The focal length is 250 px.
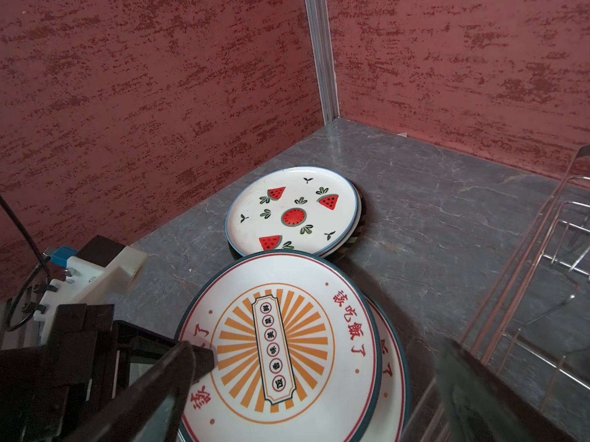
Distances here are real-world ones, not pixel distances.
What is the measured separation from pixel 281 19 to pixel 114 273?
1.843 ft

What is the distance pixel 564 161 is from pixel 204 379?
1.801 feet

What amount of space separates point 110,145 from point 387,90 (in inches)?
21.88

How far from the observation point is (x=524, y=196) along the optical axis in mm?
343

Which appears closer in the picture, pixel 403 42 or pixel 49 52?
pixel 49 52

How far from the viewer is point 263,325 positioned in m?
0.246

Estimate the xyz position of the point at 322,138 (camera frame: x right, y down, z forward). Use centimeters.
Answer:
(6.9, -19.2, 60.9)

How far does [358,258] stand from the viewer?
0.345 m

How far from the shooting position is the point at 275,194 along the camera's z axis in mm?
440

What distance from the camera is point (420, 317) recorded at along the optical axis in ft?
0.890

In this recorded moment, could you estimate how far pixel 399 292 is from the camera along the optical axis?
298mm

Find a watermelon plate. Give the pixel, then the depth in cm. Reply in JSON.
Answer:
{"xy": [294, 210], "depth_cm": 40.1}

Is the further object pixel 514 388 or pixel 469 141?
pixel 469 141

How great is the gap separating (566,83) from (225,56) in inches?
21.91

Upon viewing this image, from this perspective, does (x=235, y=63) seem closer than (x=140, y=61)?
No

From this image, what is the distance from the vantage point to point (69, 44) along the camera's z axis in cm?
38.0

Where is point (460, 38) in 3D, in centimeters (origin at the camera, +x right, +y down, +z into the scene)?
(26.4, -27.2, 37.3)

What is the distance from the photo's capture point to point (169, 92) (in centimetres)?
47.4
